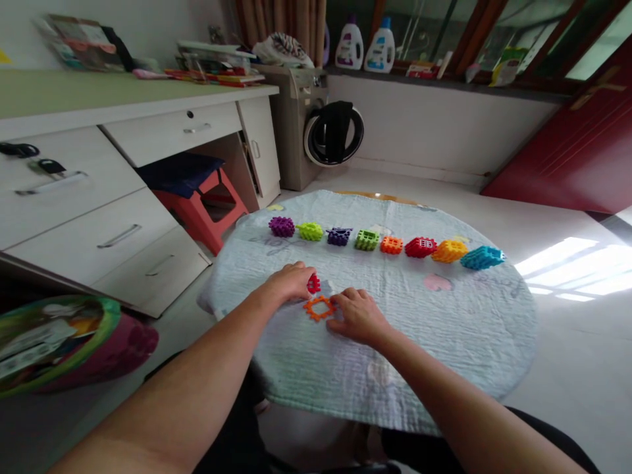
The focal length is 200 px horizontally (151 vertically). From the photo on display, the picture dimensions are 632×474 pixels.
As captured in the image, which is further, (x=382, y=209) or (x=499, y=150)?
(x=499, y=150)

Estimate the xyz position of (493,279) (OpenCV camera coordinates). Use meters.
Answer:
(0.468, 0.149, 0.493)

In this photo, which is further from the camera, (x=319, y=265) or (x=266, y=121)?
(x=266, y=121)

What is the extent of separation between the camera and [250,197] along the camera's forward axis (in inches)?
46.83

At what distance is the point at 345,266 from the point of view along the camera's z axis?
0.506 metres

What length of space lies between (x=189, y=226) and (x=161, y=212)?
21.2 cm

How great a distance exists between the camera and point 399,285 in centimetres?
46.8

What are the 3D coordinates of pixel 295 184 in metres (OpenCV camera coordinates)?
(-0.135, -0.486, 1.448)

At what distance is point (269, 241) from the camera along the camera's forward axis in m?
0.565

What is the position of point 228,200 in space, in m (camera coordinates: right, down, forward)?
(-0.439, -0.246, 1.096)

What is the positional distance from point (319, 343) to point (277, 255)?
268 millimetres

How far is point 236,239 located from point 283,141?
979mm

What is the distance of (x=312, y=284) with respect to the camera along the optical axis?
18.26 inches

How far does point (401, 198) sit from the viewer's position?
1777mm

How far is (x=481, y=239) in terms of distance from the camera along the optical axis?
59.9 cm

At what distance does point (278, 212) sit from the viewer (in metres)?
0.661

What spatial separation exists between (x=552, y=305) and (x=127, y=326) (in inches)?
67.39

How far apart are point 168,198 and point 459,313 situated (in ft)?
3.259

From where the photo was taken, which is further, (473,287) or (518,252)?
(518,252)

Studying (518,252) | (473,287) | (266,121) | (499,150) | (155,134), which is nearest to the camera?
(473,287)

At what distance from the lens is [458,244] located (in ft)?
1.609

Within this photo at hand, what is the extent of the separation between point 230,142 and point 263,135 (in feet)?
0.578

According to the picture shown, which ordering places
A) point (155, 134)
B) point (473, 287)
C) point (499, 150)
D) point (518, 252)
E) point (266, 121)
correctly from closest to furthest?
1. point (473, 287)
2. point (155, 134)
3. point (266, 121)
4. point (499, 150)
5. point (518, 252)
